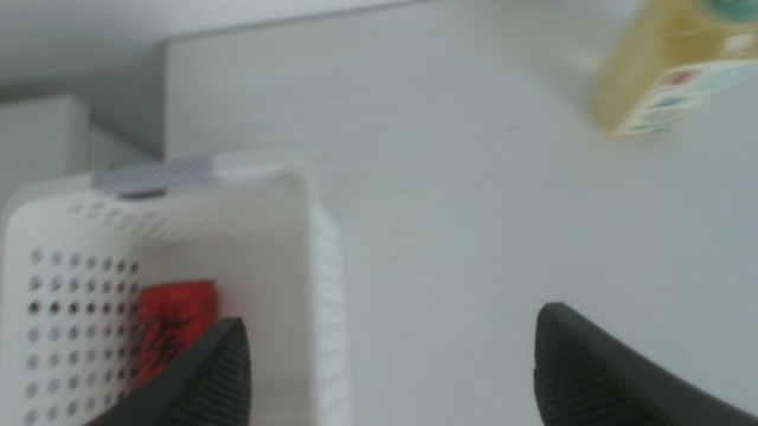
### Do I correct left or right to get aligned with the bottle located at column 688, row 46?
right

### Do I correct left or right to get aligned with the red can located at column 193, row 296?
left

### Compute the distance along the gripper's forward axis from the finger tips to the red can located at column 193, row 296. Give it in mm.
251mm

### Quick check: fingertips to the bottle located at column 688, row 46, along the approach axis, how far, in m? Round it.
0.20m

